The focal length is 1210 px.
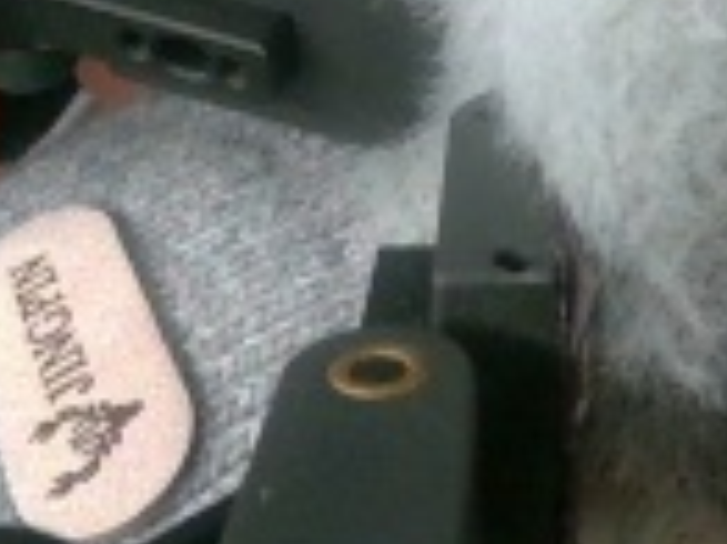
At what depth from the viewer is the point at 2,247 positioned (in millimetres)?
136

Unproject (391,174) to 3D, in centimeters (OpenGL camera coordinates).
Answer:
(0.3, 1.0, -12.7)

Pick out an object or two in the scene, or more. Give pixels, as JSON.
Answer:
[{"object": "label", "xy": [69, 369]}]

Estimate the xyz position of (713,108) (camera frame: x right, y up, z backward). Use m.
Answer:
(0.022, 0.010, -0.075)

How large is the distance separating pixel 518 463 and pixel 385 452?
17 millimetres

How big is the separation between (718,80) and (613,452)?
0.027 metres

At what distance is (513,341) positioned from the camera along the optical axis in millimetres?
76

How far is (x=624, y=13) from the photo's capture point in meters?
0.077

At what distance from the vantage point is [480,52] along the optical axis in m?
0.112

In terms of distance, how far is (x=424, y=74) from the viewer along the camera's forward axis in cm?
11.7

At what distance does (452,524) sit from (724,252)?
3.1cm

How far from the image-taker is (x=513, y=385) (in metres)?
0.077

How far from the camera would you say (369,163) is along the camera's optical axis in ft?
0.421

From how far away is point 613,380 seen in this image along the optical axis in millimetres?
83
